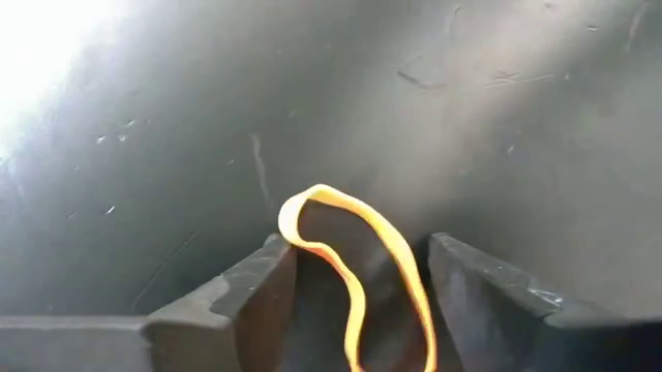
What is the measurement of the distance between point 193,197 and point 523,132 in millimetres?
102

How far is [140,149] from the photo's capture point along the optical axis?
9.8 cm

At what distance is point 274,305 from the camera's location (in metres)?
0.080

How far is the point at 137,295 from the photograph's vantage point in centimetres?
9.5

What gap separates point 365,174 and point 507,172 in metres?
0.044

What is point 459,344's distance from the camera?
0.087m

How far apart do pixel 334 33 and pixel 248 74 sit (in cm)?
2.9

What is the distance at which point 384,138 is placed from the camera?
0.101 meters

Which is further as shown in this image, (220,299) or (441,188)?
(441,188)

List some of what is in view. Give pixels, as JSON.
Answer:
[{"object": "orange rubber band", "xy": [356, 257]}]

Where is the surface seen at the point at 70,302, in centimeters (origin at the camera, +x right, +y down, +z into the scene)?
(-7.5, 3.2, 9.4)

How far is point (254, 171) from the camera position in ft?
0.324

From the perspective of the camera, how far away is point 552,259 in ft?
0.332

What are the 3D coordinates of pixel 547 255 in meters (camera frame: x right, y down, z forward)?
(0.065, 0.020, 0.101)

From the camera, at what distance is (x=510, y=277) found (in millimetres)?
74

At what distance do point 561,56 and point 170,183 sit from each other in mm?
128

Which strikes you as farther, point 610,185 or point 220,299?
point 610,185
